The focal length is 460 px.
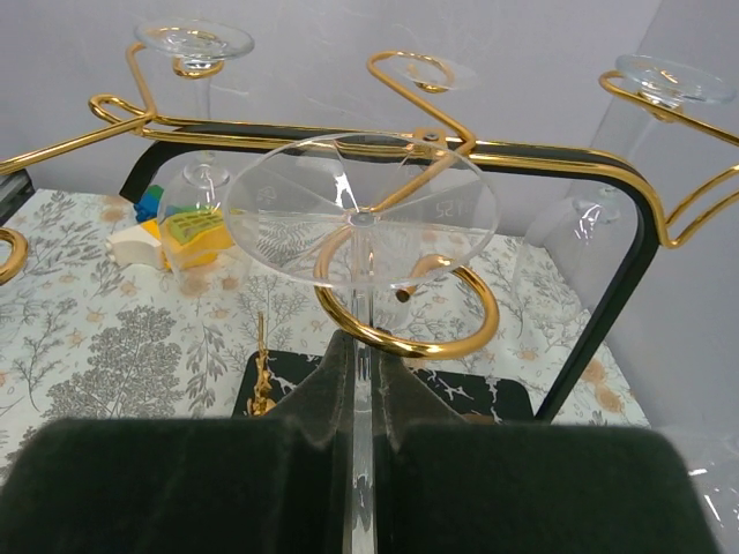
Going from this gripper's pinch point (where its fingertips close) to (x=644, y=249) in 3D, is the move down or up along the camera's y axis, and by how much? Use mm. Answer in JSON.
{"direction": "up", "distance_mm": 36}

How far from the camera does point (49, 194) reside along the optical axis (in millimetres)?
574

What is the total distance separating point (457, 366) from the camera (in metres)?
0.463

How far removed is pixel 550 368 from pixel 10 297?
553mm

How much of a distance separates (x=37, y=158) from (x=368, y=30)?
431 millimetres

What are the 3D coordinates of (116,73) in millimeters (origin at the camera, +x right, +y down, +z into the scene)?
(-298, -245, 527)

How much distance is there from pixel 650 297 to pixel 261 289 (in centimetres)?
41.9

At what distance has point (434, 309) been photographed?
1.712 feet

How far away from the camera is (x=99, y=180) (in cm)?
61.3

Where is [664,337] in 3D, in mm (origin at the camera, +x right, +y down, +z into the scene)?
(299, 56, 456)

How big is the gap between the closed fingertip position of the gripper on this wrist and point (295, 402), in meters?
0.065

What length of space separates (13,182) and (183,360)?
39.1cm

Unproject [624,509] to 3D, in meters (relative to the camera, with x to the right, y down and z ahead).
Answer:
(0.017, 0.015, 0.030)

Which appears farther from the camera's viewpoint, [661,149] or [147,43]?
[661,149]

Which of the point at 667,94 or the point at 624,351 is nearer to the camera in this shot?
the point at 667,94

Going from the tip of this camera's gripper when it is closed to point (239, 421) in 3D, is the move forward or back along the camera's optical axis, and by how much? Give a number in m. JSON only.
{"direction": "back", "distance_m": 0.115}

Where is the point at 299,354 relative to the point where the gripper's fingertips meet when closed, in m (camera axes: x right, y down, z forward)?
(-0.064, 0.048, 0.271)

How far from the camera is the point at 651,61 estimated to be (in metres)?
0.296

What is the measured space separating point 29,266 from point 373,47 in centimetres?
44.8

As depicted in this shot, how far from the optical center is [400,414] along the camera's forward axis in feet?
0.259

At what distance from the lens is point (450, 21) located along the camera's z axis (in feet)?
1.655

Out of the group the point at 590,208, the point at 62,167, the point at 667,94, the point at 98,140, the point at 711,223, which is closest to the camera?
the point at 98,140

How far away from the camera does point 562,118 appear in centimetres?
57.8

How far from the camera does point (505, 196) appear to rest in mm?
653

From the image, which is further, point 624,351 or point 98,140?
point 624,351

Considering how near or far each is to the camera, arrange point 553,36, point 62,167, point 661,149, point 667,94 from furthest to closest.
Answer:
1. point 62,167
2. point 553,36
3. point 661,149
4. point 667,94

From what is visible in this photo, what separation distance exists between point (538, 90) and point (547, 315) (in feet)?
0.908
